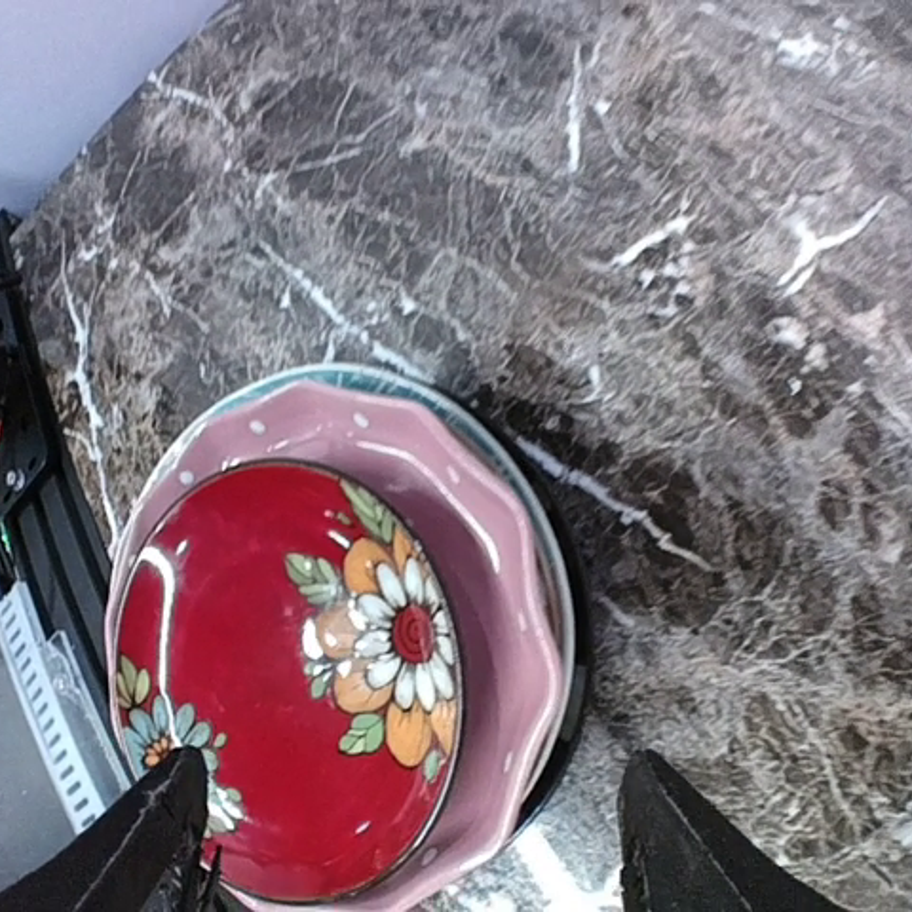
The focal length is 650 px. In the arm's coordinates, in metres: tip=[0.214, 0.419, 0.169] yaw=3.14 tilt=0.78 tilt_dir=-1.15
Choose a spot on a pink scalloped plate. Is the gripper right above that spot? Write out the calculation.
Pink scalloped plate: at (506, 570)
Spot straight below the gripper: (533, 713)
Gap right in the picture ~ -0.008 m
Gap up in the picture ~ 0.041 m
Picture right, in the arm's axes = (cos(yaw), sin(yaw)) = (cos(3.14), sin(3.14)) = (-1.000, 0.002)
Picture up, in the arm's axes = (-sin(yaw), cos(yaw)) = (-0.002, -1.000)
Move = gap right * picture right + gap up * picture up = -0.008 * (-1.000, 0.002) + 0.041 * (-0.002, -1.000) = (0.008, -0.041) m
New position = tip + move = (0.214, 0.419) + (0.008, -0.041) = (0.222, 0.378) m
Length of the move = sqrt(0.008**2 + (-0.041)**2) = 0.042 m
Lined up (within 0.02 m)? 0.042 >= 0.02, so no
